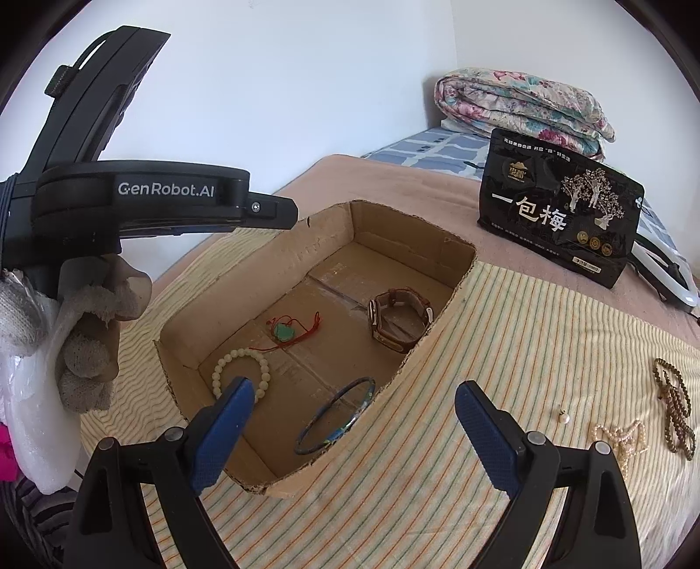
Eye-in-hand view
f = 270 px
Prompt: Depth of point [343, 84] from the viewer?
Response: Maybe 20.1 inches.

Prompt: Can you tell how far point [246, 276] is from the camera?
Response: That's 9.8 inches.

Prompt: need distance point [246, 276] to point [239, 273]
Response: I'd say 0.3 inches.

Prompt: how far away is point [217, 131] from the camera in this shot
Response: About 13.9 inches.

